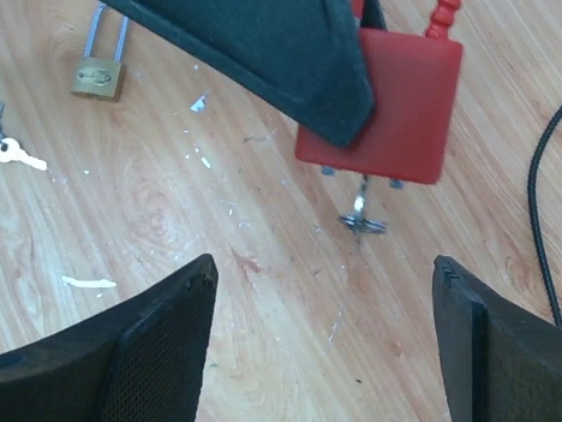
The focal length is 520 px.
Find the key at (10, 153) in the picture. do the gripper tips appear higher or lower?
lower
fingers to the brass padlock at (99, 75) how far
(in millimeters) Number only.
274
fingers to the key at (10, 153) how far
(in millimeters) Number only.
294
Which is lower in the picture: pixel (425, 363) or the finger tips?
pixel (425, 363)
